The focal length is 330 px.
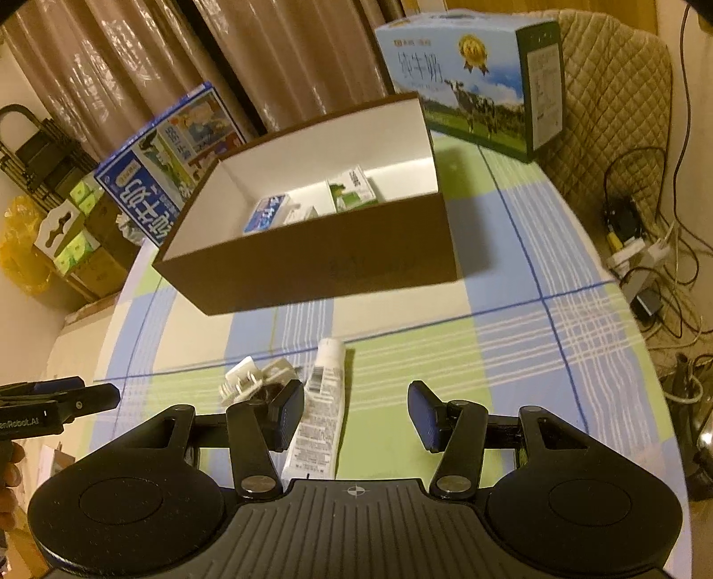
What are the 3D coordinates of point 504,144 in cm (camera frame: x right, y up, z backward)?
(21.6, 23.9, -40.9)

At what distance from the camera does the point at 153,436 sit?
0.070 meters

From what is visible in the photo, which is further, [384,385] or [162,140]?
[162,140]

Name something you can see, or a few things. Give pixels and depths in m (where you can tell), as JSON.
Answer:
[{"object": "power strip", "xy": [637, 258]}, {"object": "white tube", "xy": [318, 409], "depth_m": 0.294}, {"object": "quilted chair", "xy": [615, 89]}, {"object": "brown box", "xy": [311, 263], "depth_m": 0.332}]

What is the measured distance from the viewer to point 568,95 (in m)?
0.427

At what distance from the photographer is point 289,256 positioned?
0.325 m

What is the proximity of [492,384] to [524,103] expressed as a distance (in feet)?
1.127

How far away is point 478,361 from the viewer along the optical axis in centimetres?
28.8

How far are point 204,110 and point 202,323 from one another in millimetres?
387

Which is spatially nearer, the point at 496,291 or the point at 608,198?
the point at 496,291

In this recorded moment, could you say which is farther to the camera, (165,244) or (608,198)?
(608,198)

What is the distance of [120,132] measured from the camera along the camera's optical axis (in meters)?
1.285

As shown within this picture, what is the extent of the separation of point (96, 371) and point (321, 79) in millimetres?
1391

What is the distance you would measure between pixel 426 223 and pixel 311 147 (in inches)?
11.47

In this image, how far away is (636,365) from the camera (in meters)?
0.220

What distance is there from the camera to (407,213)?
0.269 meters

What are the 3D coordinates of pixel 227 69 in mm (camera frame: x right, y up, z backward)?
(-585, 1089, -1148)

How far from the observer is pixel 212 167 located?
0.475m
